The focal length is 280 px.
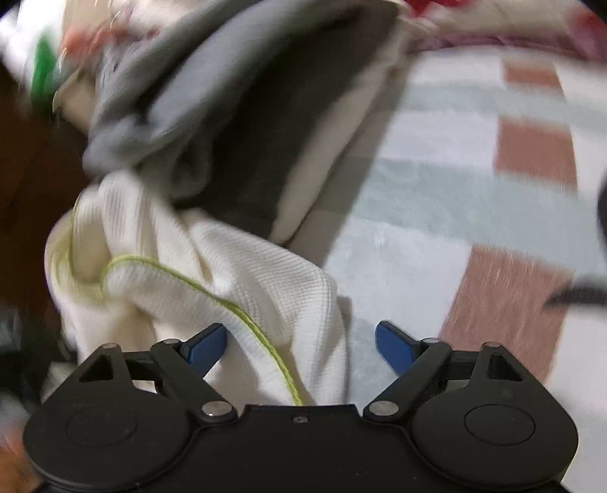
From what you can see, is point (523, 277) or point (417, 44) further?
point (417, 44)

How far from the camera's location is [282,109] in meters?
0.17

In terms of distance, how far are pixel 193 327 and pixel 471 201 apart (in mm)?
186

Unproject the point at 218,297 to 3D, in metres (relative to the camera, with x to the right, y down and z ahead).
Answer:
(-0.038, 0.017, 0.131)

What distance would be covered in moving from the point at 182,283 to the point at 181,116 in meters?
0.09

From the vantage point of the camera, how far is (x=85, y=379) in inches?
2.51

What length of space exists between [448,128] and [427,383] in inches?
8.63

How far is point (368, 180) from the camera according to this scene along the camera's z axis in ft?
0.71

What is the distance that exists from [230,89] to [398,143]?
153 mm

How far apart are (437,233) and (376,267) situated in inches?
1.79

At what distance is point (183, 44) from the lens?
12.8cm

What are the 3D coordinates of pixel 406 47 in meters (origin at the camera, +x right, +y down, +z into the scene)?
(0.151, -0.303, 0.289)

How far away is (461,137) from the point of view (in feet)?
0.61

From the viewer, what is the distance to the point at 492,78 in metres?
0.20

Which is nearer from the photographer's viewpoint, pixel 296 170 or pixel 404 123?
pixel 296 170

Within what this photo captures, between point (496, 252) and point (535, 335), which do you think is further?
point (496, 252)

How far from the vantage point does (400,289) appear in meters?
0.16

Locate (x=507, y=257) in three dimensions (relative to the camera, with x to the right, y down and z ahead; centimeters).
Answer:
(11.8, -0.3, 12.8)

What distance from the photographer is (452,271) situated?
144 mm

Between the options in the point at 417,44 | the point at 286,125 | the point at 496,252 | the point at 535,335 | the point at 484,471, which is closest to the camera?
the point at 484,471

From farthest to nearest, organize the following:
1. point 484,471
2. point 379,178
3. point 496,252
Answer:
point 379,178
point 496,252
point 484,471

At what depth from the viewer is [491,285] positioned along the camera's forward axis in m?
0.13

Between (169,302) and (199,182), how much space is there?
7.1 centimetres
